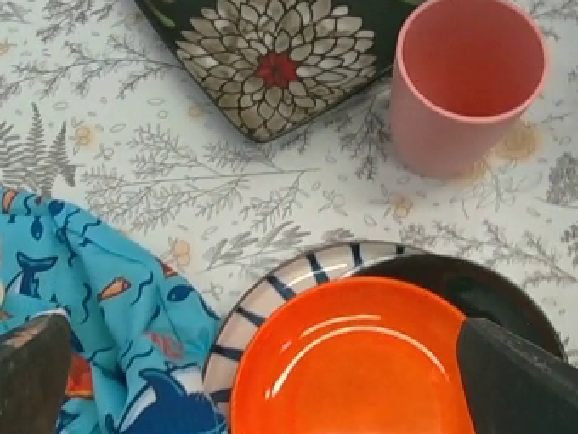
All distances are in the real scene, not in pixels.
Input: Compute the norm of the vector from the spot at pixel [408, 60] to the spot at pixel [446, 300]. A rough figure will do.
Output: 138 millimetres
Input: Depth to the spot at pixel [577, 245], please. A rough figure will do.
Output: 428 millimetres
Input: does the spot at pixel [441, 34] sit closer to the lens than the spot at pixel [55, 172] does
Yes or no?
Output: yes
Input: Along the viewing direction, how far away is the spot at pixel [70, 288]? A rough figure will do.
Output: 420 millimetres
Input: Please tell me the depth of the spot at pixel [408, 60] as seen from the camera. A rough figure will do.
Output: 387 millimetres
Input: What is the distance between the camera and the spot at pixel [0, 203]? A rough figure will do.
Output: 431 millimetres
